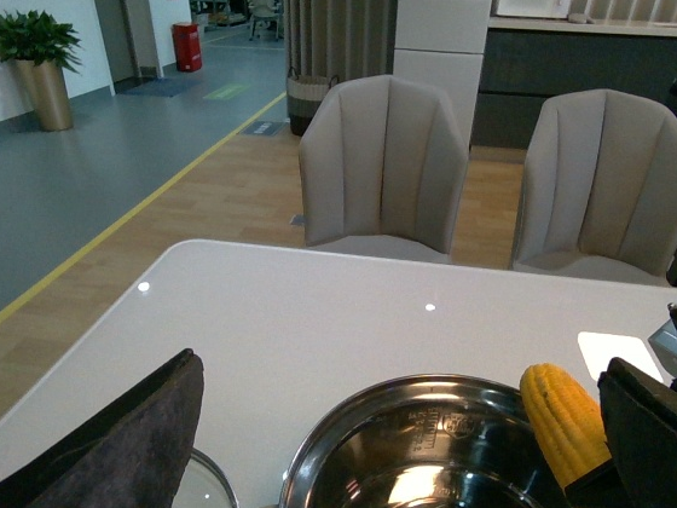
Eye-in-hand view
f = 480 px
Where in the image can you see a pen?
Not visible.
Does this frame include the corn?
Yes.
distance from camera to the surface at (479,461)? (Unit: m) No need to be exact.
0.38
